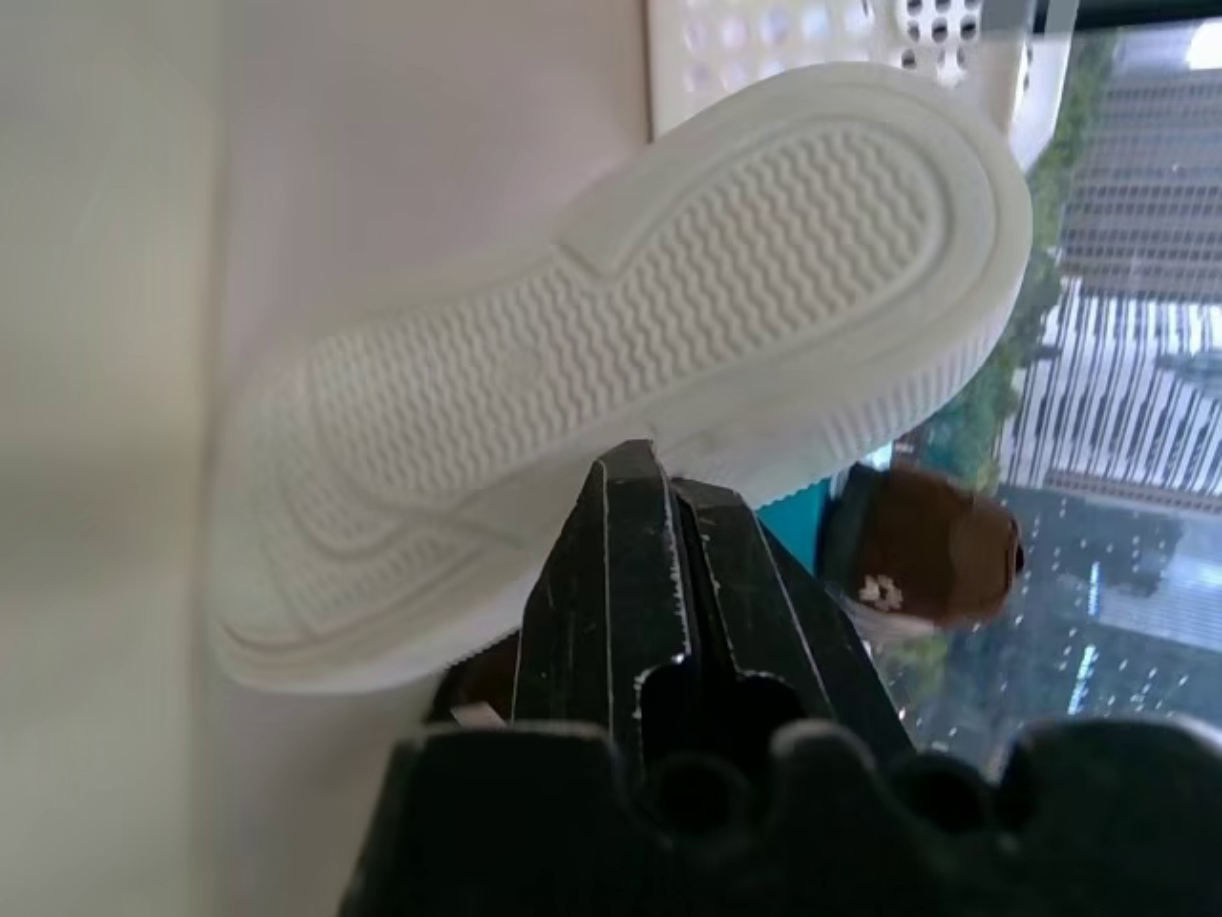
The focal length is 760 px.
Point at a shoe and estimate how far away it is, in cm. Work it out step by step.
Pixel: (783, 285)
Endpoints: (206, 610), (1010, 155)
Apparent size = sqrt((1010 - 206)^2 + (610 - 155)^2) = 924 px
Real size: about 13.7 cm
Distance from the camera = focal length * real size / apparent size = 760 * 13.7 / 924 = 11.3 cm
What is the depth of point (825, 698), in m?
0.062
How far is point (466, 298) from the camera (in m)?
0.118
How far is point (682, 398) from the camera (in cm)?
11.4
